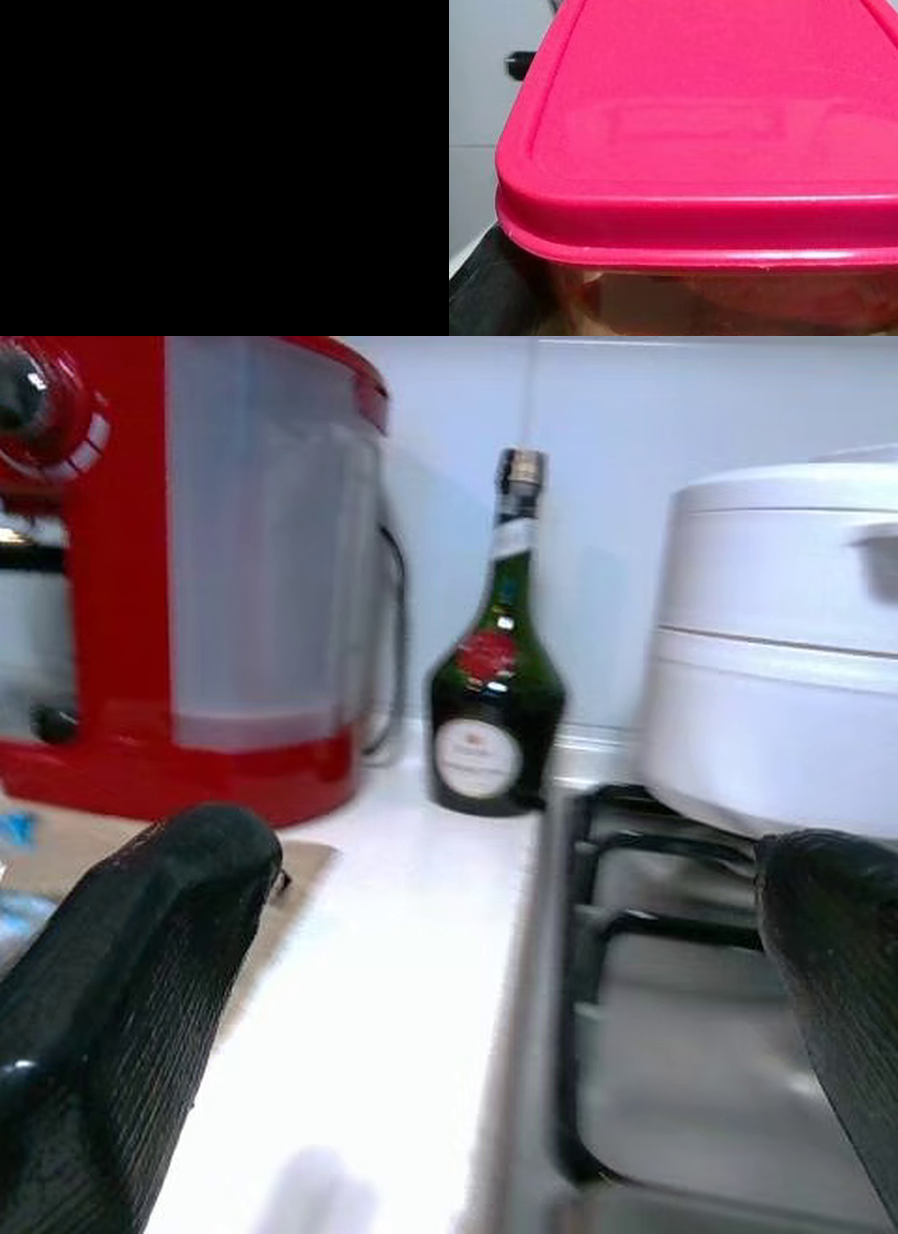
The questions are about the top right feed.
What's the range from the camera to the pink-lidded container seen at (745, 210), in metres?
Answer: Looks like 0.060 metres.
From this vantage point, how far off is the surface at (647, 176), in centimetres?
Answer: Depth: 6.4 centimetres.
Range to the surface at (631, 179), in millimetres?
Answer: 63 millimetres.
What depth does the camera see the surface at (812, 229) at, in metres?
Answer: Maybe 0.061 metres.
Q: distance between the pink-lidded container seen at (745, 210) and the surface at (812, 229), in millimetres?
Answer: My estimate is 8 millimetres.
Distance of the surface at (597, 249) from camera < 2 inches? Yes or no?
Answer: no
